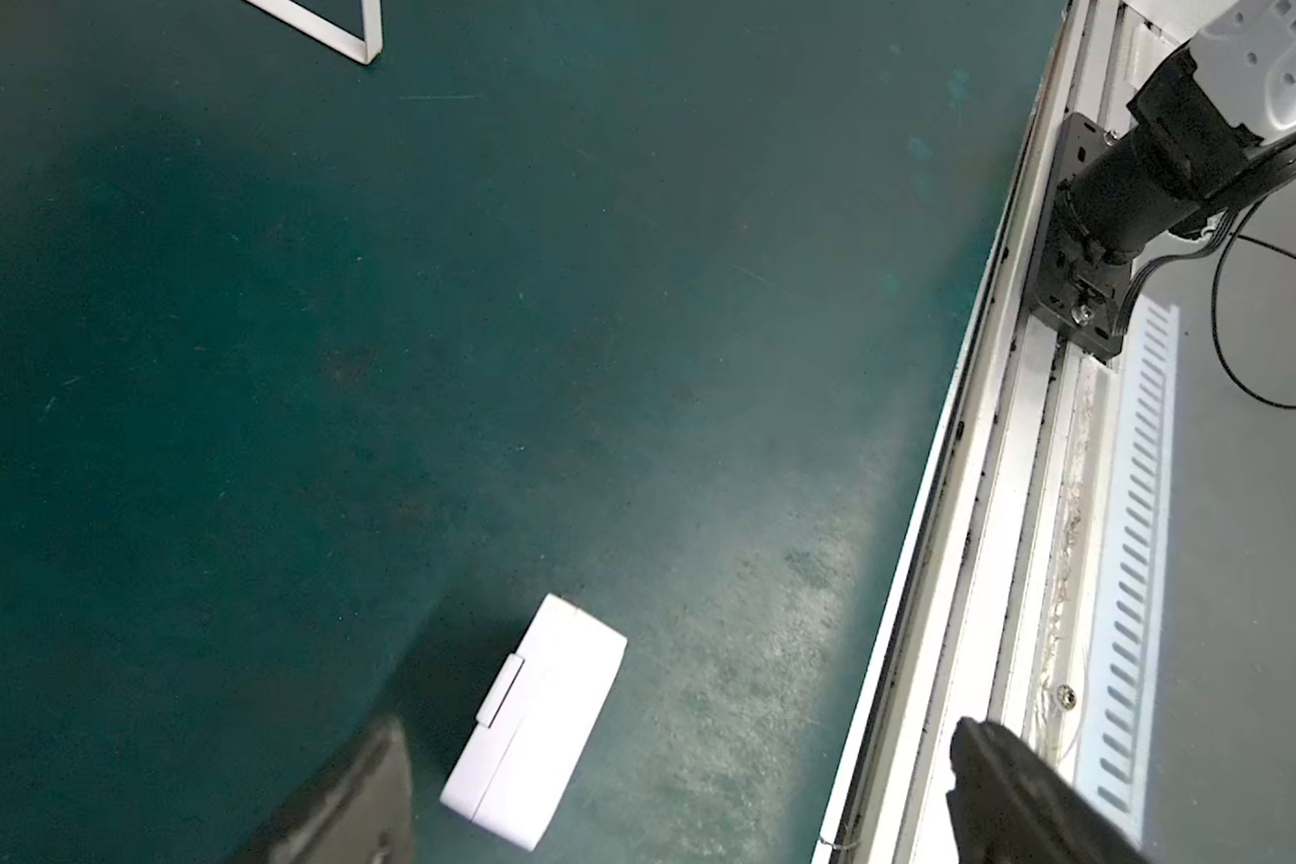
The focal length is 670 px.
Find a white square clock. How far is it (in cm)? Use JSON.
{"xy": [540, 732], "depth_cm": 19.7}
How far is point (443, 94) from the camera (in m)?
0.34
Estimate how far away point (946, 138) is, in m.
0.47
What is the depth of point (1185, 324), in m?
0.47
